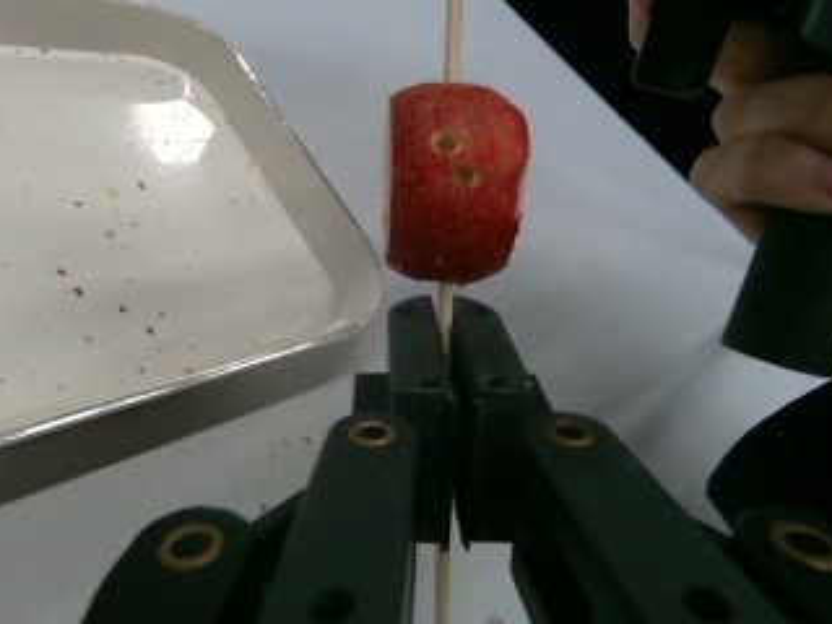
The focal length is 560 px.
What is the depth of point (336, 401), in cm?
15.9
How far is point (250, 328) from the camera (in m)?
0.158
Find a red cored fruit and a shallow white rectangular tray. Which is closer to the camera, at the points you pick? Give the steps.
Red cored fruit: pixel (458, 139), depth ~ 6.8 cm
Shallow white rectangular tray: pixel (97, 248), depth ~ 15.0 cm
Compare the depths: 6.8 < 15.0
Closer: red cored fruit
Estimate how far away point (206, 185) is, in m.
0.184
